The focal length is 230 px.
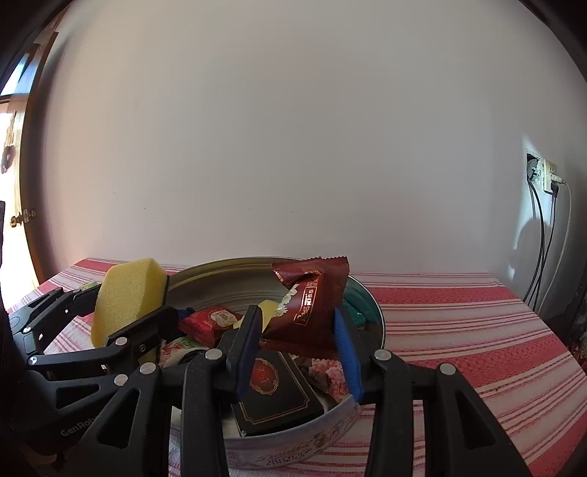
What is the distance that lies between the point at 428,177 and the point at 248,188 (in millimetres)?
297

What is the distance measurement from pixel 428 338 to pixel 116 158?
648 millimetres

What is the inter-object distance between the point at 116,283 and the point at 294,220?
0.284m

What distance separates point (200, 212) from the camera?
1.245 feet

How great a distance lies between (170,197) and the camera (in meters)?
0.376

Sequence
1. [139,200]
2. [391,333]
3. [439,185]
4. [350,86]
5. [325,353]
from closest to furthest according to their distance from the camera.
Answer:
[325,353] → [391,333] → [350,86] → [439,185] → [139,200]

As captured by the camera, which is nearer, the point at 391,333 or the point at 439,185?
the point at 391,333

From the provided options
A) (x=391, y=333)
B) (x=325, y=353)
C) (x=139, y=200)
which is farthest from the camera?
(x=139, y=200)

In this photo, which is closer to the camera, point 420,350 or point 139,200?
point 420,350

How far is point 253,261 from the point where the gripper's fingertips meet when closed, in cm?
17.7

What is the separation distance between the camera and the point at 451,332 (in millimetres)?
212

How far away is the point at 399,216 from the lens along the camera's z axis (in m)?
0.338

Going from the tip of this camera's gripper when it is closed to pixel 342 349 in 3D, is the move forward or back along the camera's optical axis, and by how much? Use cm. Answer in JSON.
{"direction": "back", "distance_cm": 4.1}

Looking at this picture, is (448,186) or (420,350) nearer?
(420,350)

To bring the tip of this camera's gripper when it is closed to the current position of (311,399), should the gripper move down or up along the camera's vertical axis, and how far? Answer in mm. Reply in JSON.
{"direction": "down", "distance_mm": 50}

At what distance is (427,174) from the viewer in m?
0.306

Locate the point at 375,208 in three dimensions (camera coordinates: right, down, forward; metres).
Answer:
(0.129, -0.071, 0.339)

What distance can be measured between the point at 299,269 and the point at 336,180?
245 millimetres

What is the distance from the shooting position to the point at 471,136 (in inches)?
10.37

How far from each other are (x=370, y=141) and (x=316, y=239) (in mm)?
181

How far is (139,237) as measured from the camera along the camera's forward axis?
419mm

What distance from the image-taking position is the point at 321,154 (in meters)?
0.320

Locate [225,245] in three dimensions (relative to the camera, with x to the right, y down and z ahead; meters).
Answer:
(-0.124, -0.015, 0.396)

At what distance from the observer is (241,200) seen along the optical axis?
0.362m

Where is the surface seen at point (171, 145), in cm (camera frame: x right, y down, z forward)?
(-22.5, -19.9, 33.8)

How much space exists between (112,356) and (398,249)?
39.2 cm

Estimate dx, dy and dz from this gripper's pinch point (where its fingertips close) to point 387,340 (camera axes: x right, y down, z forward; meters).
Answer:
(0.100, 0.057, 0.089)
